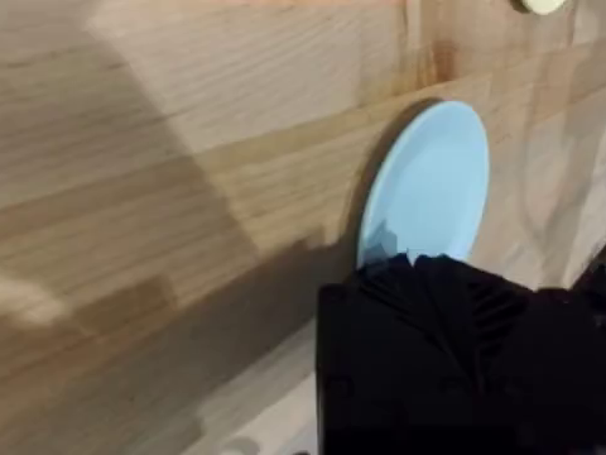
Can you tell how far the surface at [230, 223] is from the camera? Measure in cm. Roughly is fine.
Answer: About 15 centimetres
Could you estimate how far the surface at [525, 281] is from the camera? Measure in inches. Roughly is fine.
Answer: About 16 inches
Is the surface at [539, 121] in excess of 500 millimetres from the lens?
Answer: Nope
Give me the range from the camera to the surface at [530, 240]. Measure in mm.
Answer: About 383 millimetres
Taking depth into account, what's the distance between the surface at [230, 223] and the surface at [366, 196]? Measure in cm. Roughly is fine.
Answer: About 7 centimetres
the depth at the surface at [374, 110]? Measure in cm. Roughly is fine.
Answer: About 18 centimetres
